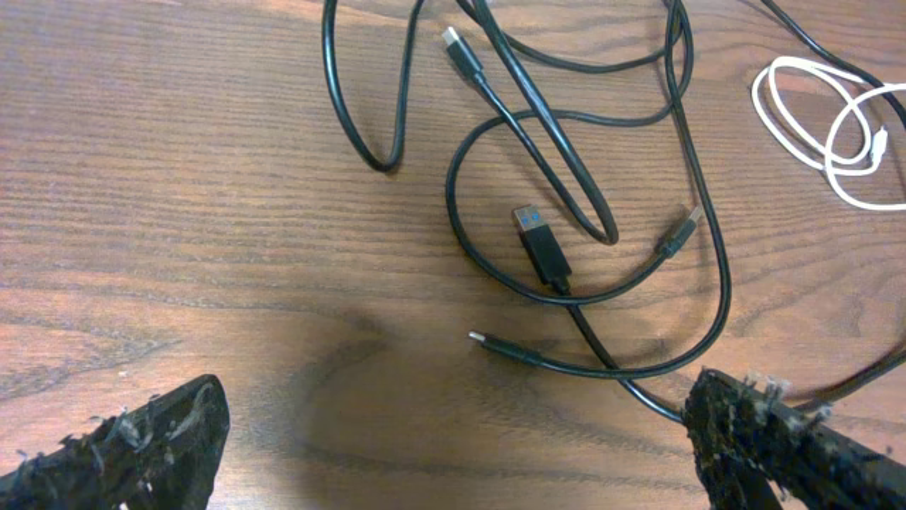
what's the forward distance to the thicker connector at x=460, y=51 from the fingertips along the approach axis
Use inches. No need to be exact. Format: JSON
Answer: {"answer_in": 8}
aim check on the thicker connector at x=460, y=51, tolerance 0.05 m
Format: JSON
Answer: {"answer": false}
